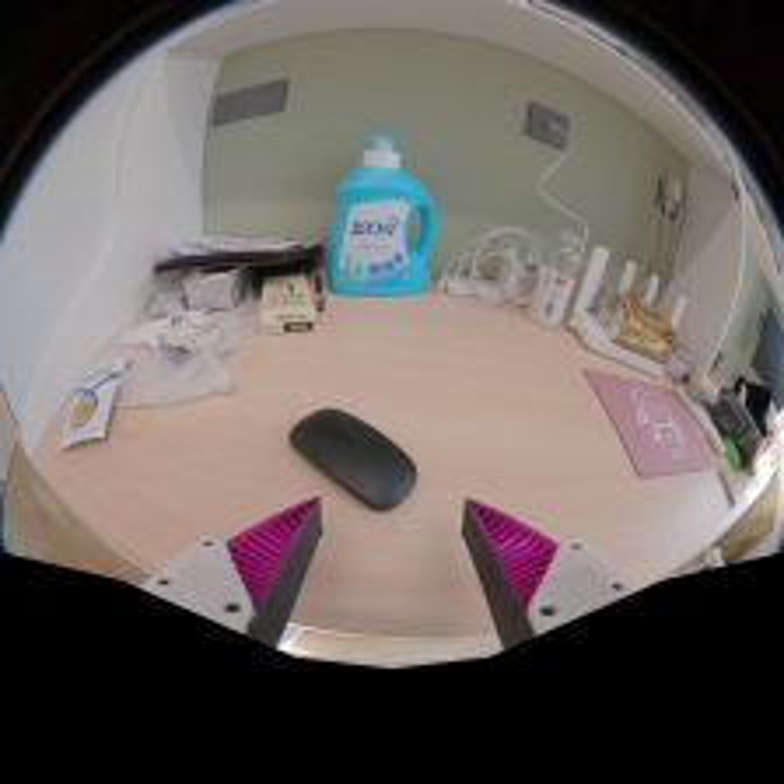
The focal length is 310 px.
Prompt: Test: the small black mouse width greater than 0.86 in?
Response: Yes.

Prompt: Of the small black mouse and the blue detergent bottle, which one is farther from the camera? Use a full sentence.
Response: Of the two, the blue detergent bottle and the small black mouse, the farther is the blue detergent bottle.

